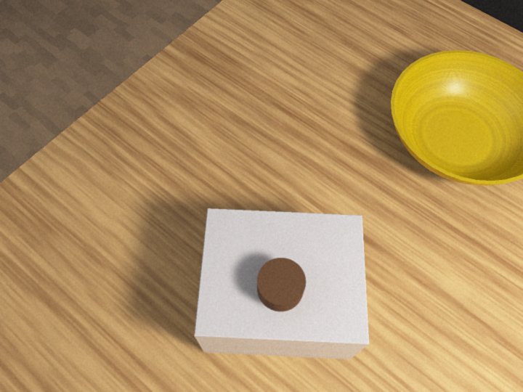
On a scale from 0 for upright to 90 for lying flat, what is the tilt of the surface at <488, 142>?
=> 89 deg.
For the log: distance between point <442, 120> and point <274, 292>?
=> 0.253 metres.
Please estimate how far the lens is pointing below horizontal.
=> 63 deg.
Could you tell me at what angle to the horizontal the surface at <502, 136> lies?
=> 33 deg.
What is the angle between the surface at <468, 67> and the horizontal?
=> 60 deg.
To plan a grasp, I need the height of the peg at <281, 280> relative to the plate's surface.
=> 0.017 metres.
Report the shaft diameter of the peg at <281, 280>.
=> 0.030 metres.
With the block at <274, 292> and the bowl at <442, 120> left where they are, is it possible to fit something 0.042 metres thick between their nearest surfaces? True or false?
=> True.
